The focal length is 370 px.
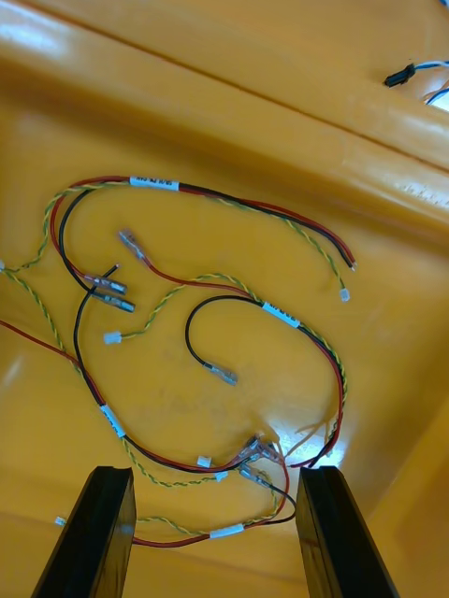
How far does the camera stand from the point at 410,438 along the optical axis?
234mm

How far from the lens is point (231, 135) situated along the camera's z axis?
0.371 ft

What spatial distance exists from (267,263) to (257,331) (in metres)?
0.039

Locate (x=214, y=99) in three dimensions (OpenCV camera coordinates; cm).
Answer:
(-0.1, -5.9, 10.9)

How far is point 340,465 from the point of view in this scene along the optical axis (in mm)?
241

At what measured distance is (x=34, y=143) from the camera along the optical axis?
17.0 centimetres

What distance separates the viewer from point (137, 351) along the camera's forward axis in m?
0.209

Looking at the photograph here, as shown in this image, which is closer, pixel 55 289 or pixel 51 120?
pixel 51 120

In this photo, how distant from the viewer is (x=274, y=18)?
0.510 feet

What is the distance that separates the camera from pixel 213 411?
224 millimetres

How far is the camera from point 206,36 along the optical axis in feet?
0.341

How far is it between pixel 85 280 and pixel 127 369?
5.7cm

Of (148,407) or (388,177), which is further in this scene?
(148,407)

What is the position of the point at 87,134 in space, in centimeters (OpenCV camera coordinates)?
(-6.0, -7.6, 16.9)

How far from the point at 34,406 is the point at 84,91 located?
7.22 inches

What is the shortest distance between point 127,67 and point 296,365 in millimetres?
168

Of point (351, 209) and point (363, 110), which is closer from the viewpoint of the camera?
point (363, 110)
